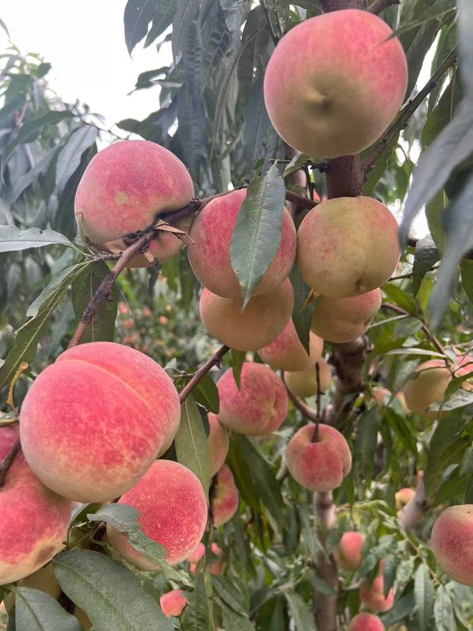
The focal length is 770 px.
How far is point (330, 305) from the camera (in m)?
0.611
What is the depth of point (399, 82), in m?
0.418
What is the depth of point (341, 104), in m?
0.409
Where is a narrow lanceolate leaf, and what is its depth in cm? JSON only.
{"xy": [257, 230], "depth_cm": 44.1}
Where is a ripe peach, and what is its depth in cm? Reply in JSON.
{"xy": [98, 420], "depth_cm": 39.6}
